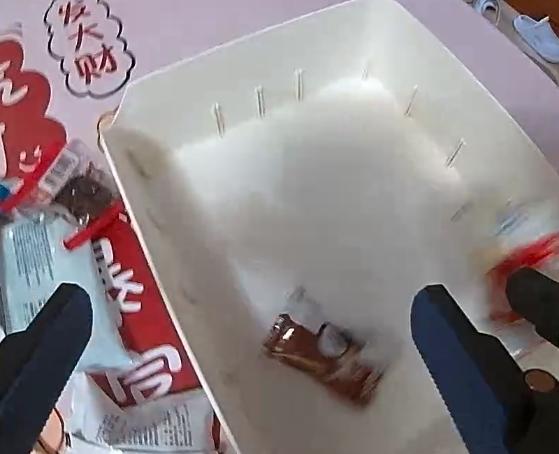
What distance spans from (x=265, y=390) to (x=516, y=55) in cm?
41.2

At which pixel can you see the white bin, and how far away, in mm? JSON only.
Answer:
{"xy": [509, 130], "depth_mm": 255}

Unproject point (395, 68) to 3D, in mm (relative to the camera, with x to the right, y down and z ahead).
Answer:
(101, -132, 339)

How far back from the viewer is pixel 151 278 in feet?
0.987

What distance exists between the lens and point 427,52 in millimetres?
293

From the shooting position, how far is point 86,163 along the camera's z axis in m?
0.334

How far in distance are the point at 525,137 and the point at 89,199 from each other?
0.311 meters

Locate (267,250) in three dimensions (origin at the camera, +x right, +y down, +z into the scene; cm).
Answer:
(-0.8, 1.7, 30.8)

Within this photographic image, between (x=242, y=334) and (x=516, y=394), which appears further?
(x=242, y=334)

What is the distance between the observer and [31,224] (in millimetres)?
290

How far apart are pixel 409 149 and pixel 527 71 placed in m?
0.191

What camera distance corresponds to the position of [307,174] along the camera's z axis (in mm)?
332

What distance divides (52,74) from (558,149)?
516 mm

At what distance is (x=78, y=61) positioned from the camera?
0.392 meters

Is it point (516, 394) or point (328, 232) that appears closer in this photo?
point (516, 394)

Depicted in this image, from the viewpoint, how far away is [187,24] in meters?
0.410

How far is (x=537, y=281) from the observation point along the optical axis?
137mm

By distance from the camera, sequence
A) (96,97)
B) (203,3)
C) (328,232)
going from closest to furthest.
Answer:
(328,232) < (96,97) < (203,3)
